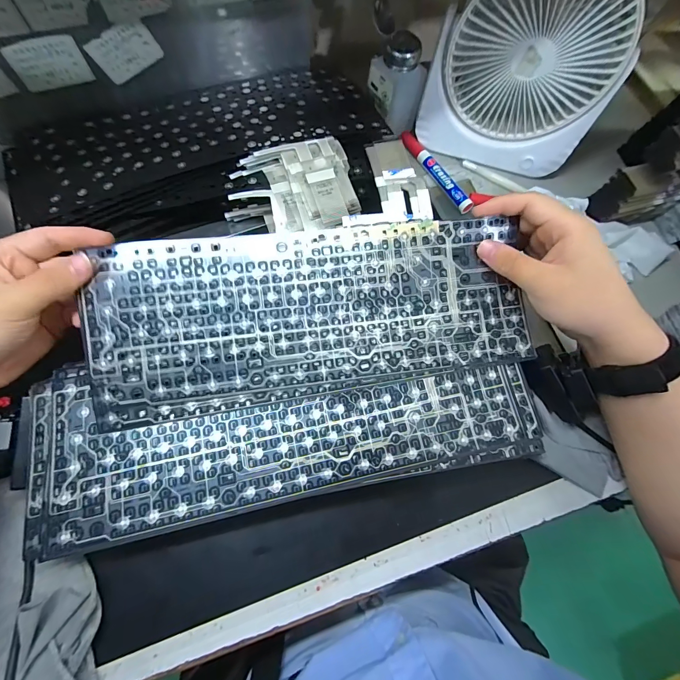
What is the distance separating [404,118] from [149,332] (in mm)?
391

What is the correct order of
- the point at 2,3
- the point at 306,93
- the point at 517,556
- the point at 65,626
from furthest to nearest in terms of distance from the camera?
1. the point at 517,556
2. the point at 306,93
3. the point at 2,3
4. the point at 65,626

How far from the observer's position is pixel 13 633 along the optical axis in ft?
0.772

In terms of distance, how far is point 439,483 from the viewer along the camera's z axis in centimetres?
29.5

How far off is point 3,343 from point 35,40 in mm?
290

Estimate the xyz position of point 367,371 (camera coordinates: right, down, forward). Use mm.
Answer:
(22, 25, 268)

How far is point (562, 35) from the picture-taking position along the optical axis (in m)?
0.309

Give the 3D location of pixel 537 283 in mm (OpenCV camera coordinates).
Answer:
(151, -43, 257)

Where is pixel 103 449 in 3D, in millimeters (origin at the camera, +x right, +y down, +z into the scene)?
(-172, 79, 245)

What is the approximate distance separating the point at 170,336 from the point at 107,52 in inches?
11.94

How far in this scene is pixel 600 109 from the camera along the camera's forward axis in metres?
0.355

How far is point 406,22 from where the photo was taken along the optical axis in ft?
1.628

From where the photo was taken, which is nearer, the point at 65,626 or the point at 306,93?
the point at 65,626

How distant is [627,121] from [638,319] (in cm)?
49.7

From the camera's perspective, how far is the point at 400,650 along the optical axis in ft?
0.868

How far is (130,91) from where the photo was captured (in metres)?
0.380

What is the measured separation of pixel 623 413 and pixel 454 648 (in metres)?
0.228

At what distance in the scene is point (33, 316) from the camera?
231mm

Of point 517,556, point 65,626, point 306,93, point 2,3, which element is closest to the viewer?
point 65,626

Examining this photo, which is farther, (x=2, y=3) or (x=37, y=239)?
(x=2, y=3)

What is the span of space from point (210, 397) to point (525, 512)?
0.288m

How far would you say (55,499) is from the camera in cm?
23.3
